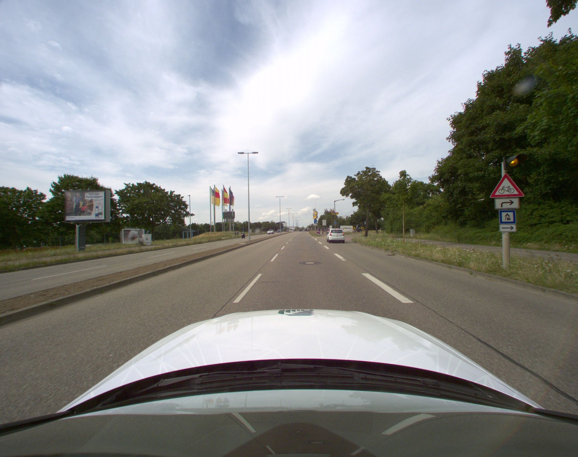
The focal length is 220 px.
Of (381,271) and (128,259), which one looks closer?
(381,271)

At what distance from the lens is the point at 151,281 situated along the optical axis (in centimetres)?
661

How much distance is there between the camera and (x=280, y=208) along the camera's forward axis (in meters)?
59.5

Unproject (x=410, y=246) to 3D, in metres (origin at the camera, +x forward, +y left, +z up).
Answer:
(12.09, -6.57, -1.05)

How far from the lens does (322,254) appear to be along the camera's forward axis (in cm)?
1281

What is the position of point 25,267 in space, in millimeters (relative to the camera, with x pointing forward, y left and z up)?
(11322, 13980, -2069)

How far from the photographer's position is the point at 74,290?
5.02 meters

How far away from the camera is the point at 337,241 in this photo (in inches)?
919

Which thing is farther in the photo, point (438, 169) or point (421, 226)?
point (421, 226)

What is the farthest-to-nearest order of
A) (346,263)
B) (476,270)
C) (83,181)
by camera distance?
(83,181), (346,263), (476,270)

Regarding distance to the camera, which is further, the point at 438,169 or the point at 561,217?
the point at 438,169

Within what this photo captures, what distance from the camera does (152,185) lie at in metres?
45.3

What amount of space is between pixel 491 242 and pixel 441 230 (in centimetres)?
822

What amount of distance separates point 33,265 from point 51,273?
3.88 metres

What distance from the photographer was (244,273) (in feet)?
24.9

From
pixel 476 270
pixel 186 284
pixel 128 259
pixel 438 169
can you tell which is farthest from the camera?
pixel 438 169

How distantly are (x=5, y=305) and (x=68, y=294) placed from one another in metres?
0.85

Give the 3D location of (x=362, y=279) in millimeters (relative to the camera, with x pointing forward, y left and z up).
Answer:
(6322, -2038, -1516)

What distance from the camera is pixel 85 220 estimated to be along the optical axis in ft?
62.5

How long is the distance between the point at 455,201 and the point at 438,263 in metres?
10.7

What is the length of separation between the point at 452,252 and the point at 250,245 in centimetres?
1663

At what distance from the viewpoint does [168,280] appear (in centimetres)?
665

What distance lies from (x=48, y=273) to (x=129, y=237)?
77690 mm
